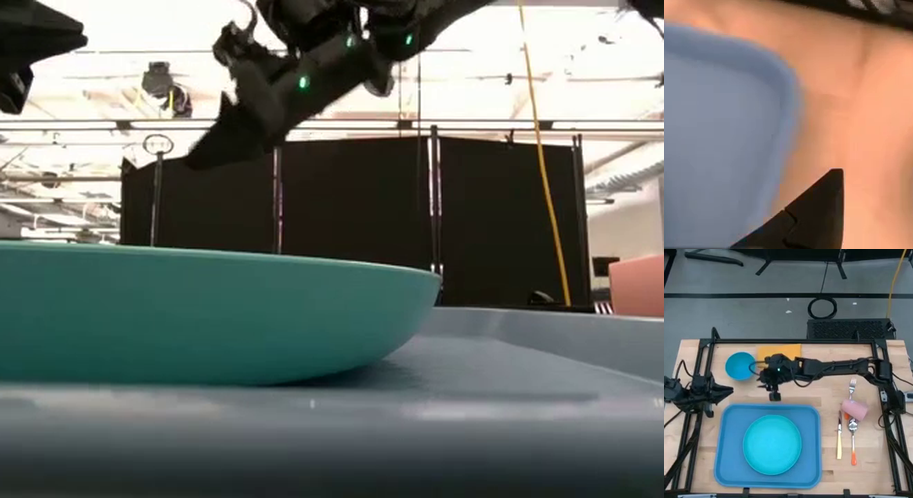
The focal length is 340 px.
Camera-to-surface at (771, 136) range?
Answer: approx. 0.293 m
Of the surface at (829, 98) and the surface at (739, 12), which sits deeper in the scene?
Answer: the surface at (739, 12)
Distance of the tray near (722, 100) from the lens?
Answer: approx. 0.315 m
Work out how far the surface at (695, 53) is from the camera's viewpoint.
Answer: approx. 0.339 m
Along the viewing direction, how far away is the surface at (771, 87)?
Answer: approx. 0.318 m
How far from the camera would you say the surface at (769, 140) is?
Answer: approx. 0.291 m
